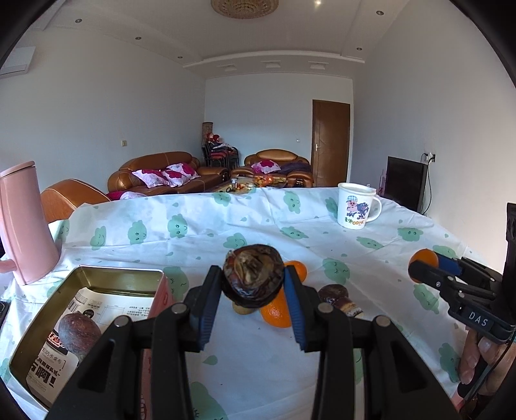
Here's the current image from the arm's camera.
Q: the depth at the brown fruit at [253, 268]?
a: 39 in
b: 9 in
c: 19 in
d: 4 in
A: d
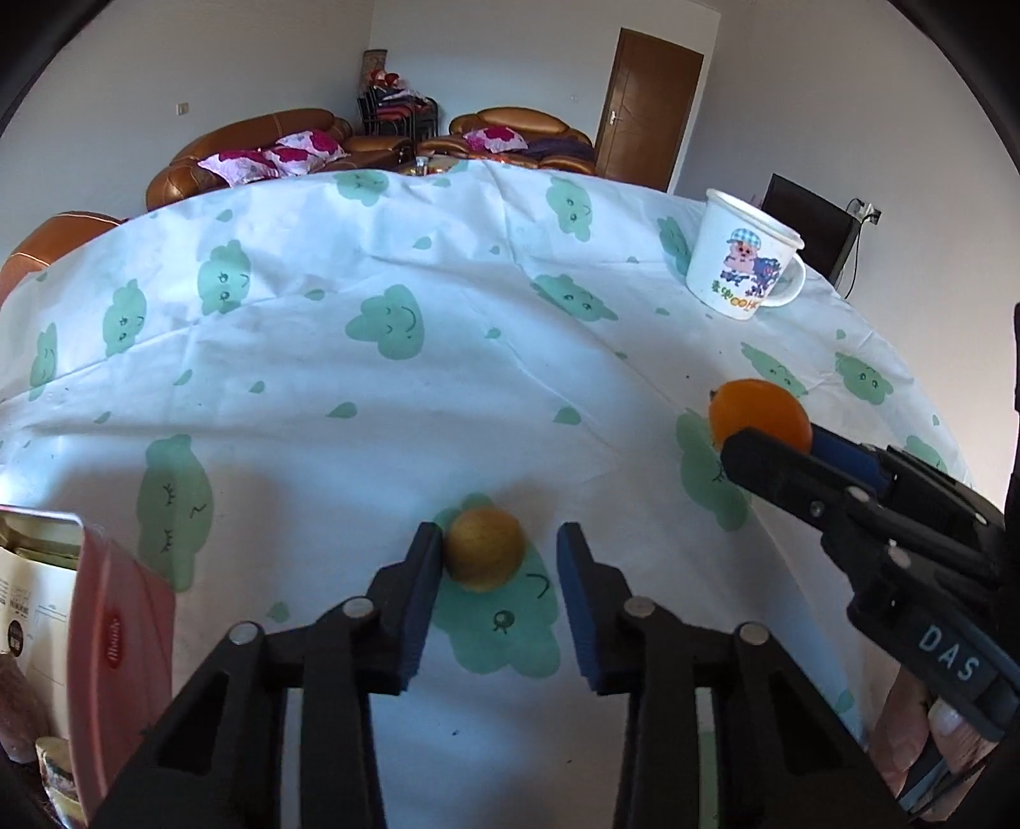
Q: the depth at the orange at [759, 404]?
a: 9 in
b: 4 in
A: b
